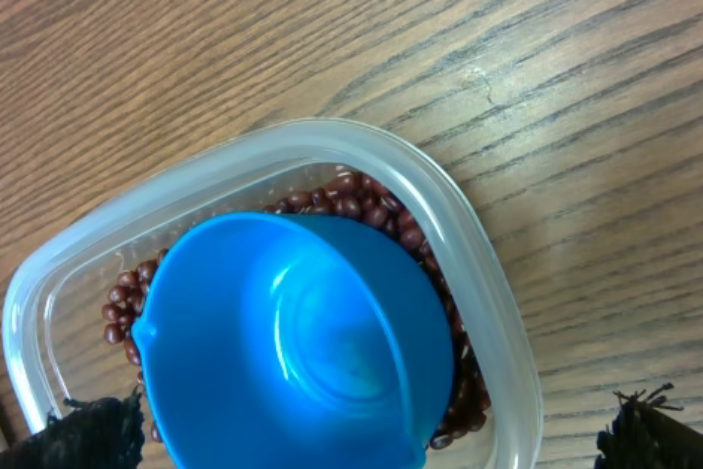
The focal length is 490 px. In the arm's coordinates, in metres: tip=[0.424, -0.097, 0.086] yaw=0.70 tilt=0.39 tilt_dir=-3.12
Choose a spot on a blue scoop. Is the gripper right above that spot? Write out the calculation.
Blue scoop: pixel (291, 330)
Going straight down, the gripper lands at: (405, 380)
Offset right in the image: about -0.052 m
Offset up in the image: about -0.009 m, after correcting for the viewing angle (in raw pixels, the point is above the landing spot)
Image right, in the arm's axes = (cos(yaw), sin(yaw)) = (cos(0.70), sin(0.70)) = (0.765, 0.644)
Image up, in the arm's axes = (-sin(yaw), cos(yaw)) = (-0.644, 0.765)
Move = offset right * image right + offset up * image up = -0.052 * (0.765, 0.644) + (-0.009) * (-0.644, 0.765) = (-0.034, -0.040) m
New position = tip + move = (0.424, -0.097) + (-0.034, -0.040) = (0.390, -0.137) m
Distance to move = sqrt((-0.034)^2 + (-0.040)^2) = 0.052 m
Lined up (within 0.02 m)? 0.052 >= 0.02, so no
